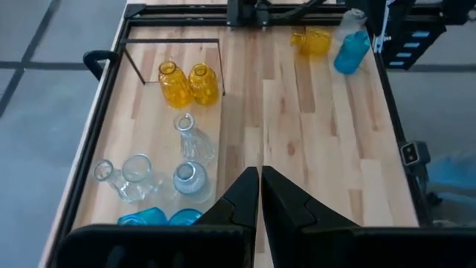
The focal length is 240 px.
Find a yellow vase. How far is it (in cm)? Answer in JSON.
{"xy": [172, 79], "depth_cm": 48.9}
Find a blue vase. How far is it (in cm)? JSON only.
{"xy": [355, 45], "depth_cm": 58.5}
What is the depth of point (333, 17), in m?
0.727
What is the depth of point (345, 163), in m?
0.551
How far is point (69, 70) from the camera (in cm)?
180.3
